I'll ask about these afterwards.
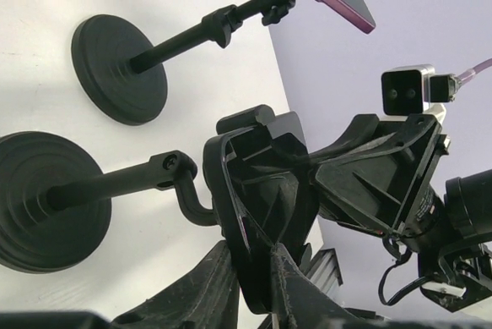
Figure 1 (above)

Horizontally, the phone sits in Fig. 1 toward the right.
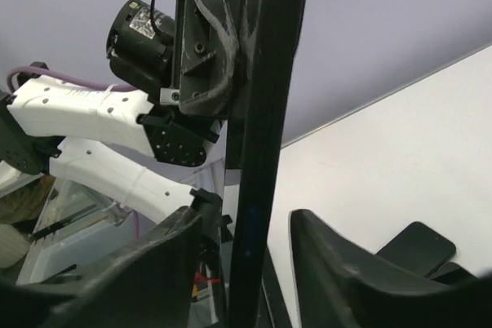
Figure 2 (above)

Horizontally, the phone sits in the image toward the right.
